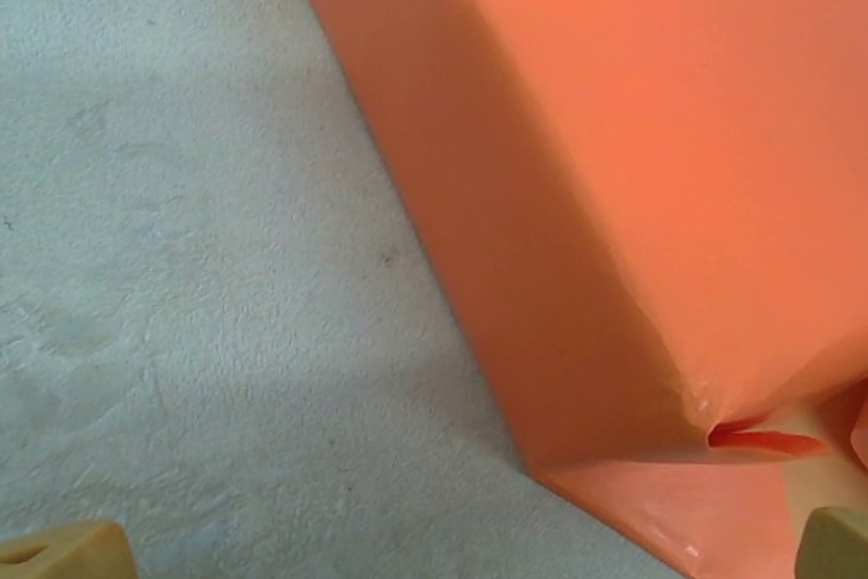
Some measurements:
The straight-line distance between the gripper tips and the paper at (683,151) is 8cm.
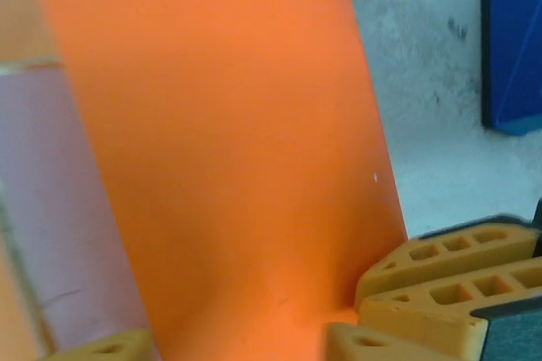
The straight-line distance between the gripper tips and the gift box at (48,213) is 6cm.
